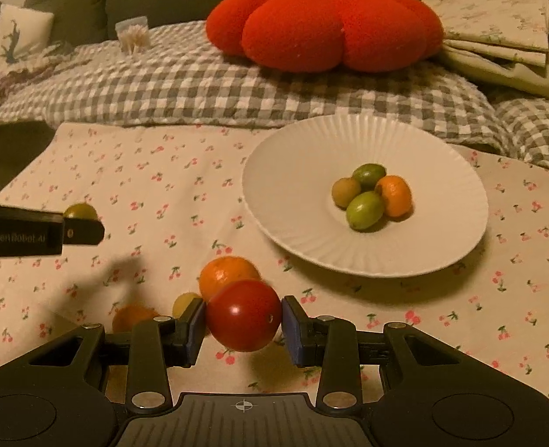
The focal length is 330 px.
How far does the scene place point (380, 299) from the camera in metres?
0.216

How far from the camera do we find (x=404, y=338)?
0.083 m

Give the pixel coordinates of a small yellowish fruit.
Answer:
[186, 303]

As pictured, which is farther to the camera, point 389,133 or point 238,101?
point 238,101

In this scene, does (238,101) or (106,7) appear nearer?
(238,101)

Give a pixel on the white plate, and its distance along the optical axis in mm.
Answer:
(288, 168), 295 mm

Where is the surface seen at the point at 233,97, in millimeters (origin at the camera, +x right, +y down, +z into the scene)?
(-50, -160, 391)

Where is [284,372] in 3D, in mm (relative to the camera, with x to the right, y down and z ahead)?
(7, 90, 185)

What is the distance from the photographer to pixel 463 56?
0.420 m

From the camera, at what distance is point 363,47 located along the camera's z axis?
329 millimetres

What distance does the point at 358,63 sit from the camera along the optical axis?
349mm

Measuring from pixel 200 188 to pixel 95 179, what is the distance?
147 millimetres

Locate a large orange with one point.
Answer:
(229,274)

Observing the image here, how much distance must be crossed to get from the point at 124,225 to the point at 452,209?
0.295 m

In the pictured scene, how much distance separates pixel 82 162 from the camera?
383 millimetres

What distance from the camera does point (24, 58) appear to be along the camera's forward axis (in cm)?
83.8

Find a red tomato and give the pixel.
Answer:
(244,314)

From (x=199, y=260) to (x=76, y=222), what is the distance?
0.106 meters

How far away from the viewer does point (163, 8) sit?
78.7 cm

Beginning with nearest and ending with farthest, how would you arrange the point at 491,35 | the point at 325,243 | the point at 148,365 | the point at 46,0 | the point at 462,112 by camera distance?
the point at 148,365 → the point at 325,243 → the point at 462,112 → the point at 491,35 → the point at 46,0

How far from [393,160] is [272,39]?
0.632ft
